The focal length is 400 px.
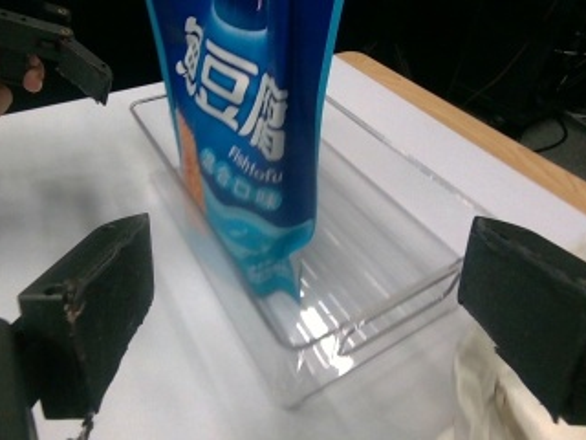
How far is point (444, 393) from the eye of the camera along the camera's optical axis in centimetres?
24.7

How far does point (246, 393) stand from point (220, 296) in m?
0.073

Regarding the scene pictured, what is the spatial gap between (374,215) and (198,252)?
0.156 meters

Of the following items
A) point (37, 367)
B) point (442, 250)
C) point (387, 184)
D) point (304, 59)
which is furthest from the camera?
point (387, 184)

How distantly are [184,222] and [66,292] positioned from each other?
0.284 meters

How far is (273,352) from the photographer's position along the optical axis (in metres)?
0.259

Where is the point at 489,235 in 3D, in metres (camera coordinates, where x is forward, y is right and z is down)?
(0.089, 0.043, 0.003)

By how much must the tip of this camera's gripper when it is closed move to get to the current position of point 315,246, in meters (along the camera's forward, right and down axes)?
(0.214, 0.017, 0.015)

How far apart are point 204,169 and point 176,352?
121mm

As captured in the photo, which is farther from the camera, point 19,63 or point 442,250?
point 442,250

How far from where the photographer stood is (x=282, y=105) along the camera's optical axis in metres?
0.174

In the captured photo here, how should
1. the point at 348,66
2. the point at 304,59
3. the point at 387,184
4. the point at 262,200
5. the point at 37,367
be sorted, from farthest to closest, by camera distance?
1. the point at 348,66
2. the point at 387,184
3. the point at 262,200
4. the point at 304,59
5. the point at 37,367

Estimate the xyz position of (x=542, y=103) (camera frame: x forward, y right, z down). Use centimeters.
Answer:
(158.1, 95.5, -44.6)

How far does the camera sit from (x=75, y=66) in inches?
9.70

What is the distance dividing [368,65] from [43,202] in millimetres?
492

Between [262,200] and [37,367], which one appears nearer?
[37,367]

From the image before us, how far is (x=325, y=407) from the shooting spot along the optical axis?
0.774 ft

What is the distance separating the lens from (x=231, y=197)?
0.721 feet

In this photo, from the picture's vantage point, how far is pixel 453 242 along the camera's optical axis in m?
0.338

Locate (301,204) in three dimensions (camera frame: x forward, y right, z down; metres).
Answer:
(0.209, 0.004, -0.008)

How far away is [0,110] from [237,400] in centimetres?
25.7

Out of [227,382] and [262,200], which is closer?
[262,200]

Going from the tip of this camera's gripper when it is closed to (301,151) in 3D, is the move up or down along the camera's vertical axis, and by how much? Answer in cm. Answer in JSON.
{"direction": "up", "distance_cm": 3.9}

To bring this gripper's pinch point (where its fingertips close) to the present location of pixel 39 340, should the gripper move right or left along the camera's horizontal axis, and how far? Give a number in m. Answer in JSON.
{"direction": "left", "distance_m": 0.041}

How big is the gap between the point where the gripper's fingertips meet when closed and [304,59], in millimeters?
87

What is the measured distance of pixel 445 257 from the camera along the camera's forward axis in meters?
0.325

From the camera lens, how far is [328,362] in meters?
0.251
